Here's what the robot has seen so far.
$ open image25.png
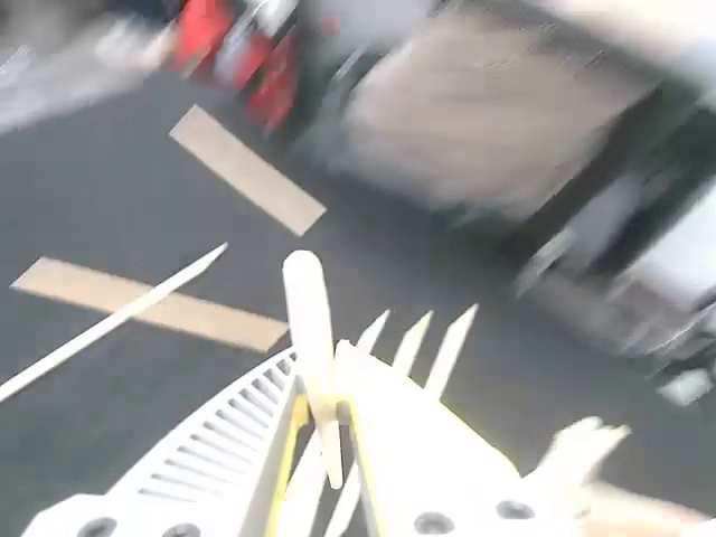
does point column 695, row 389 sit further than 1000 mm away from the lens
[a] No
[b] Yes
[a] No
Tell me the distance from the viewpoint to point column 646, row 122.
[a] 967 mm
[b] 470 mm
[b] 470 mm
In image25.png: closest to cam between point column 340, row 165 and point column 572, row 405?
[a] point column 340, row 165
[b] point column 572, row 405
[b] point column 572, row 405
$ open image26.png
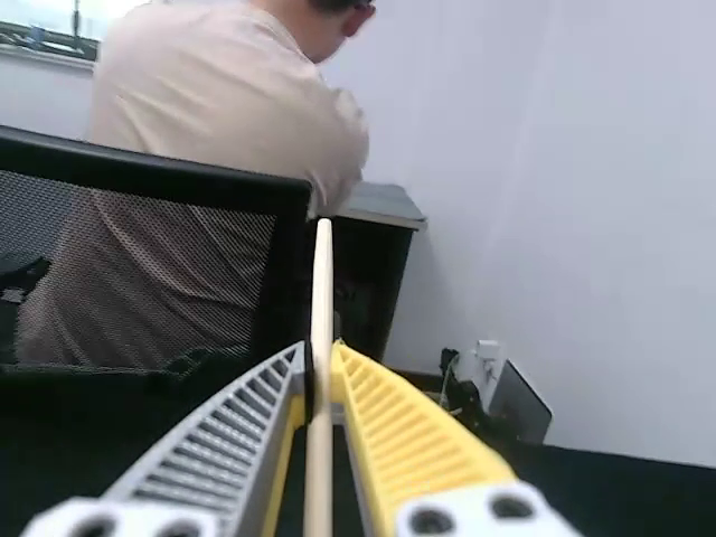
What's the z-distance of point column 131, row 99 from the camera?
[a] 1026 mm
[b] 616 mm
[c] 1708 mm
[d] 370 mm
[b] 616 mm
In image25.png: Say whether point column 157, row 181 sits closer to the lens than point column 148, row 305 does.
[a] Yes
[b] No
[b] No
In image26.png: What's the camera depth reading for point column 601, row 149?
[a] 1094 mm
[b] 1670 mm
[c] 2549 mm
[a] 1094 mm
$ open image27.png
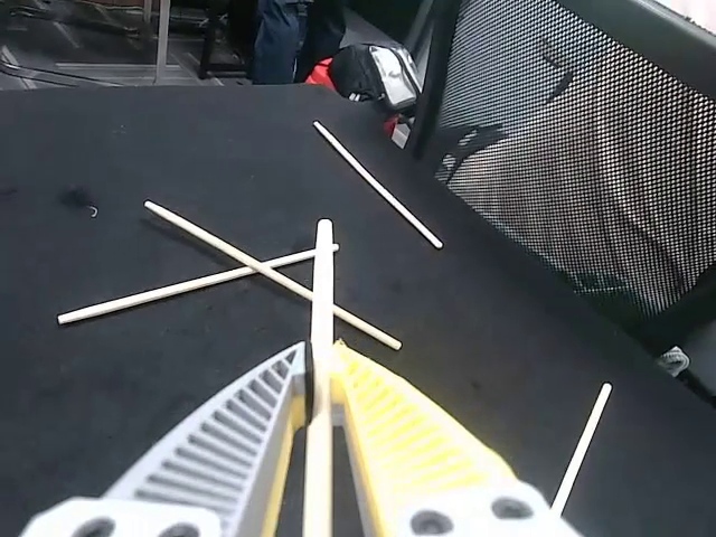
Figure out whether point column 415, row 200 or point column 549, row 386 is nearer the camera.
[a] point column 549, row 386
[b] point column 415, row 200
[a] point column 549, row 386
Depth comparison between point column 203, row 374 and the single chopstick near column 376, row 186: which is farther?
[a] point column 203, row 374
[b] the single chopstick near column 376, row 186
[b] the single chopstick near column 376, row 186
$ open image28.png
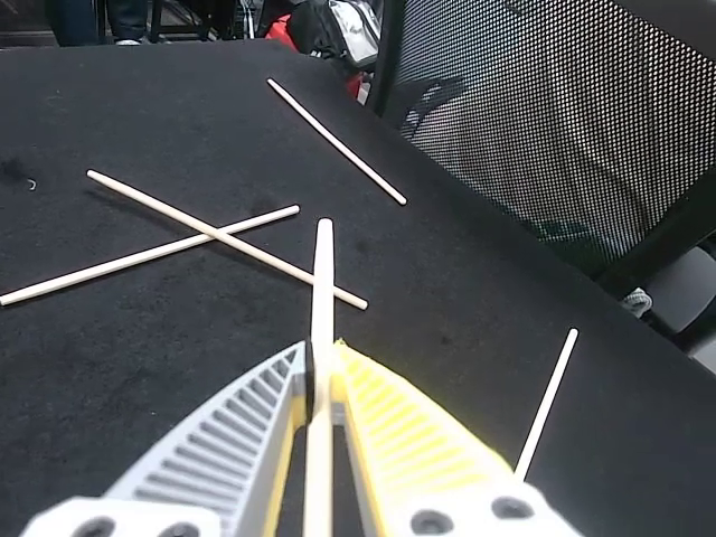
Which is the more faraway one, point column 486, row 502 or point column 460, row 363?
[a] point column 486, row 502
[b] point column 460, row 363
[b] point column 460, row 363
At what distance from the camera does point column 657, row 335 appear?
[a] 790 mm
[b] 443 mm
[b] 443 mm
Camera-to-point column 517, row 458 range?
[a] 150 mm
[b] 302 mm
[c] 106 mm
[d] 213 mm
[b] 302 mm
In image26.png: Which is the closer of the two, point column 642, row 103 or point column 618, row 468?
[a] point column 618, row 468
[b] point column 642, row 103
[a] point column 618, row 468
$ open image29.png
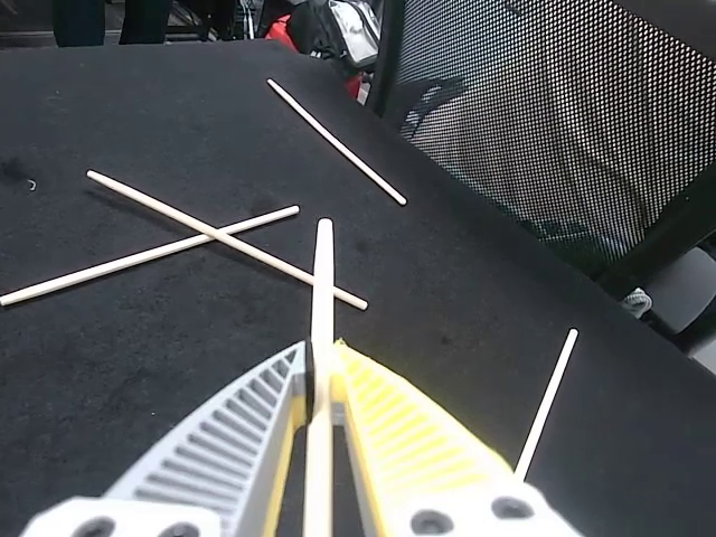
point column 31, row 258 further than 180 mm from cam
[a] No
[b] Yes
[b] Yes
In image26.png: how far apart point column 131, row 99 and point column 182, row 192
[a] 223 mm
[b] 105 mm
[a] 223 mm
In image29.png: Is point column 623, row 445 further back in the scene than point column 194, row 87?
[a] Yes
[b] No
[b] No
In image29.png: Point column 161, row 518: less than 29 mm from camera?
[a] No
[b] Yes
[a] No
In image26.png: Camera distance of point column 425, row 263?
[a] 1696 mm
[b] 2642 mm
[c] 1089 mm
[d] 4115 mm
[a] 1696 mm
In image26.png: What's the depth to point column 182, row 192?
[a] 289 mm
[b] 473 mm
[b] 473 mm
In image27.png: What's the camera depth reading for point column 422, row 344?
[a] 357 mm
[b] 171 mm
[a] 357 mm
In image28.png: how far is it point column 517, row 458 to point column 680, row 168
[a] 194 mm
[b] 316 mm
[b] 316 mm
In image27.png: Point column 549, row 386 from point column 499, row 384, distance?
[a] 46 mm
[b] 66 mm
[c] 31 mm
[a] 46 mm
